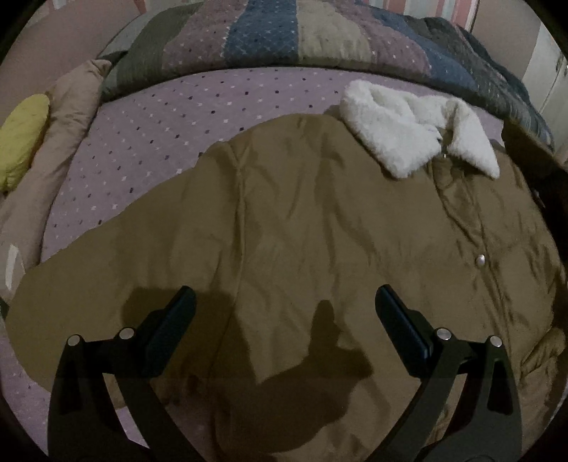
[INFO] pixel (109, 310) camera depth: 6.1 inches
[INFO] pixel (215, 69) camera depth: 14.7 inches
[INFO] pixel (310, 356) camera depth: 5.4 inches
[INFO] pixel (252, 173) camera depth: 7.8 inches
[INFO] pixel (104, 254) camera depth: 7.3 inches
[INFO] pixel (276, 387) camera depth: 4.9 inches
